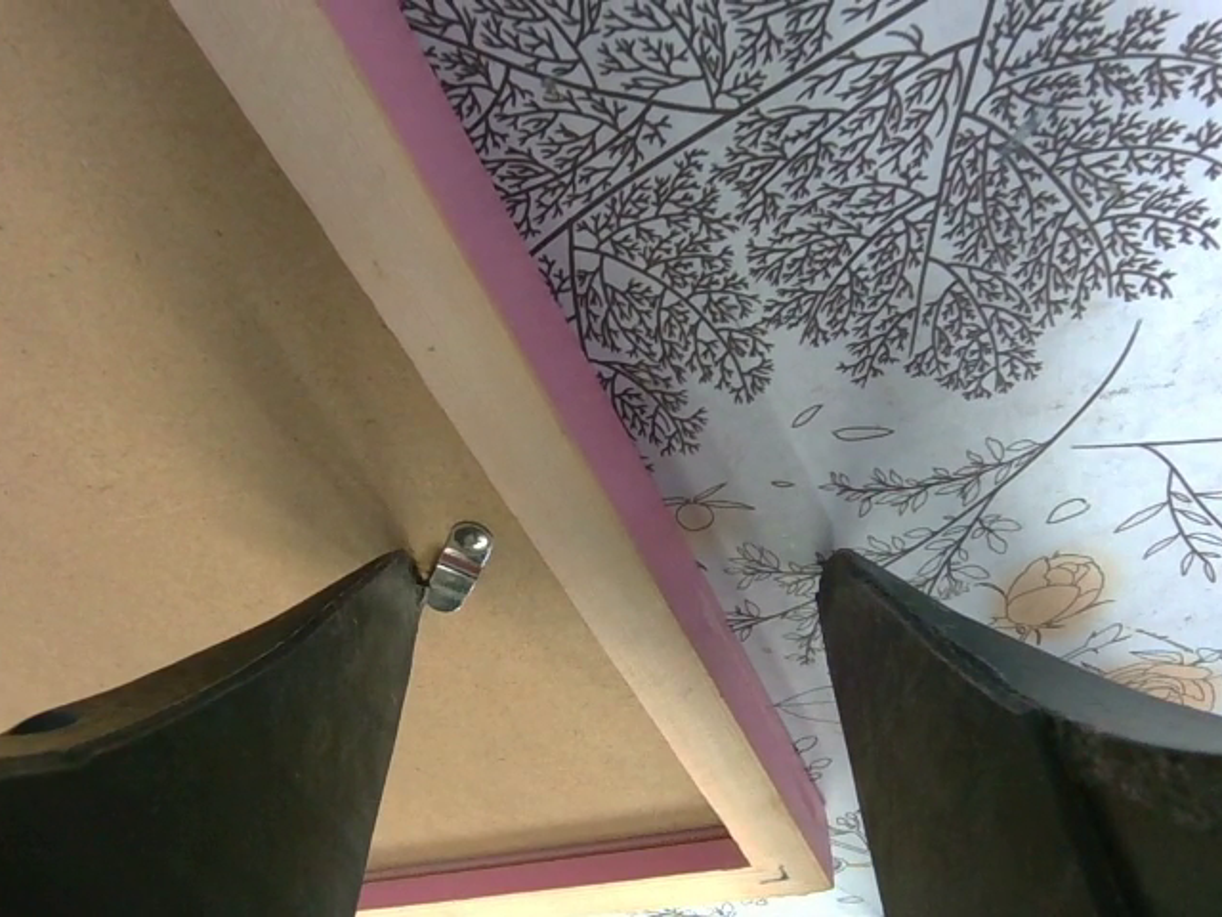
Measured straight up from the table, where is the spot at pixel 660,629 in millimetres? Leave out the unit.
15
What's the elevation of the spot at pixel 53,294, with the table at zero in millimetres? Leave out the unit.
0
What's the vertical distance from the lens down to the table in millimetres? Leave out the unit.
111
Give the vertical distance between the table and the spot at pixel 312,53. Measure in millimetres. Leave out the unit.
15
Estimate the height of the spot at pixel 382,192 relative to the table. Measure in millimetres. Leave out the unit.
16
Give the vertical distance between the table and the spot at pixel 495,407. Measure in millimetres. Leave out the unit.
16
